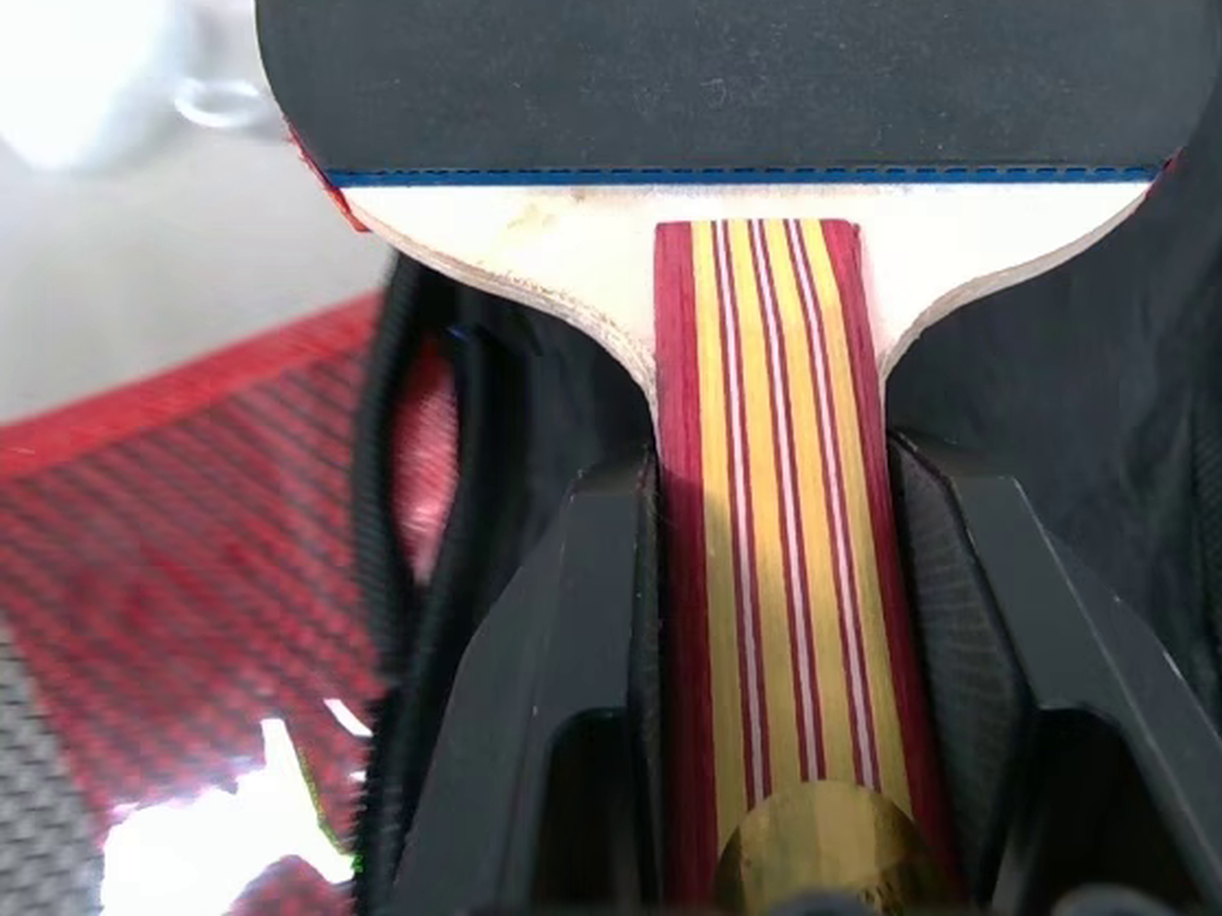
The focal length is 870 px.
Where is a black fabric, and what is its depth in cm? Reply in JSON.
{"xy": [639, 20], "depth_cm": 11.4}
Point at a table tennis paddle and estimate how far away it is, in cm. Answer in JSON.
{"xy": [739, 119], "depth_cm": 11.1}
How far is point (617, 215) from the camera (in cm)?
10.7
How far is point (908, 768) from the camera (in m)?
0.072
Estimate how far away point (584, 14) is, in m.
0.114
